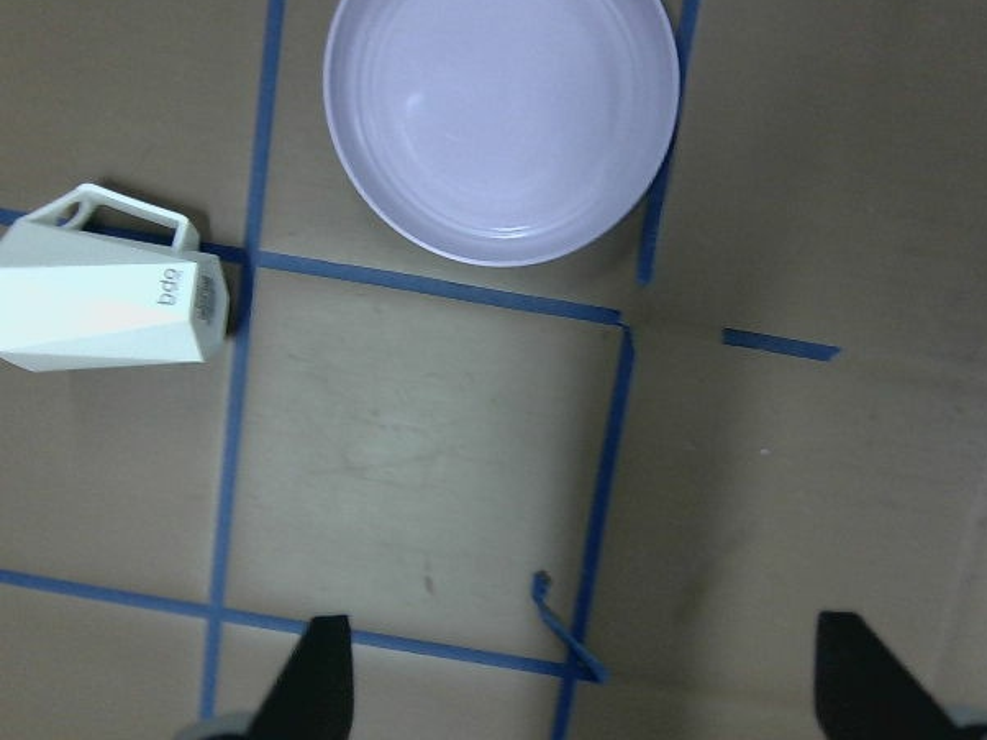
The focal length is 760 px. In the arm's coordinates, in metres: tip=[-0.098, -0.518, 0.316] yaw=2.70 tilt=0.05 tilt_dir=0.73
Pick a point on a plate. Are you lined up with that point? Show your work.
Plate: pixel (500, 84)
Where the gripper would land: (559, 361)
Gap right in the picture: about -0.034 m
Gap up in the picture: about 0.168 m
Picture right, in the arm's axes = (cos(yaw), sin(yaw)) = (cos(2.70), sin(2.70)) = (-0.904, 0.427)
Picture up, in the arm's axes = (-sin(yaw), cos(yaw)) = (-0.427, -0.904)
Move = gap right * picture right + gap up * picture up = -0.034 * (-0.904, 0.427) + 0.168 * (-0.427, -0.904) = (-0.041, -0.166) m
Goal = tip + move = (-0.098, -0.518) + (-0.041, -0.166) = (-0.139, -0.684) m
Length of the move = sqrt((-0.041)^2 + (-0.166)^2) = 0.171 m
Lined up (within 0.02 m)? 0.171 >= 0.02, so no
